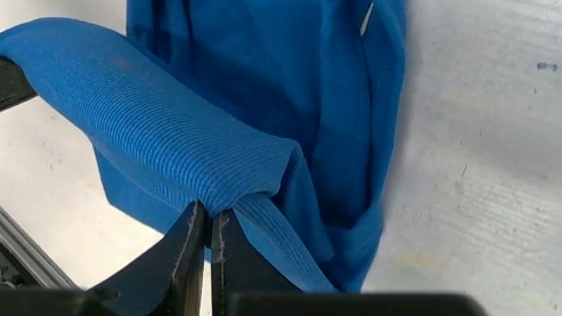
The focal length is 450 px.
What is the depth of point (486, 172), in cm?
19.9
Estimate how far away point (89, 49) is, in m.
0.213
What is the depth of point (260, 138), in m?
0.176
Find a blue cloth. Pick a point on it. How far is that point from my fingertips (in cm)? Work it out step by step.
Where the fingertips would meet: pixel (210, 212), depth ≈ 14.9 cm
Blue cloth: pixel (245, 96), depth ≈ 27.8 cm
Ahead = object depth − fingertip depth = 27.8 − 14.9 = 12.9 cm
Right of the fingertips ≈ 1.6 cm
Down from the fingertips ≈ -5.8 cm
Distance = √(ahead² + right² + down²) = √(12.9² + 1.6² + (-5.8)²) = 14.2 cm
